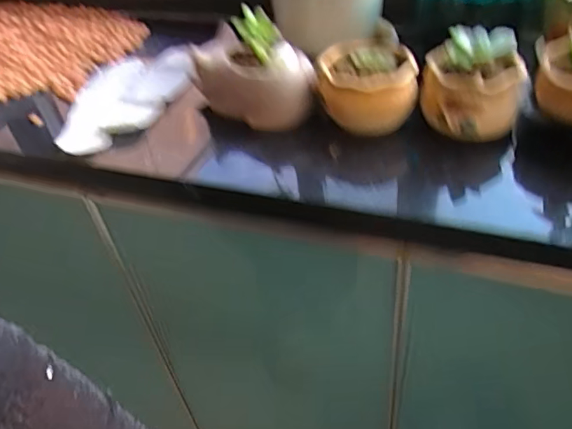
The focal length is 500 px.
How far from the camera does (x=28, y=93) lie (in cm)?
65.5

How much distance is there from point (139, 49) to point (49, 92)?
0.14m

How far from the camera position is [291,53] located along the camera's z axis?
521 millimetres

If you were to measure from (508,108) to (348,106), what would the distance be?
0.15 metres

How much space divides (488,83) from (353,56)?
5.74 inches

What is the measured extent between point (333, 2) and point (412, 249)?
0.934ft

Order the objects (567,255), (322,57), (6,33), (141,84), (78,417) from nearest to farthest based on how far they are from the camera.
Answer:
(78,417)
(567,255)
(322,57)
(141,84)
(6,33)

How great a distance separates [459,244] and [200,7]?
55.3 centimetres

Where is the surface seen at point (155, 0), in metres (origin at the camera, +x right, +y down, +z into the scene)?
(-0.204, -0.335, 0.786)

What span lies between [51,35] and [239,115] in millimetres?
406

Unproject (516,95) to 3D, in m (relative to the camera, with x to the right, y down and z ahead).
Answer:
(0.219, -0.113, 0.464)

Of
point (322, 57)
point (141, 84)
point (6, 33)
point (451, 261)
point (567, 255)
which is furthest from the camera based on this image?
point (6, 33)

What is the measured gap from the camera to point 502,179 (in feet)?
1.73

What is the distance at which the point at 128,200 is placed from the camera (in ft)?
1.82

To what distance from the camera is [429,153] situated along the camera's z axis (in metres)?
0.52

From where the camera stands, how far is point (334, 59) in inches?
20.86

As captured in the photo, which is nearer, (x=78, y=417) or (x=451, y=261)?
(x=78, y=417)

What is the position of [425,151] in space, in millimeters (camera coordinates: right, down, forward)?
(149, -67, 523)

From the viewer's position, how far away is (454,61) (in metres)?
0.48

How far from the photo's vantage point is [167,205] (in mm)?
533

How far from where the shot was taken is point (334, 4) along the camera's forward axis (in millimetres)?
541

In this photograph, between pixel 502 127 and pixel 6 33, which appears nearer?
pixel 502 127

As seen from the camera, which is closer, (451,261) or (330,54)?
(451,261)
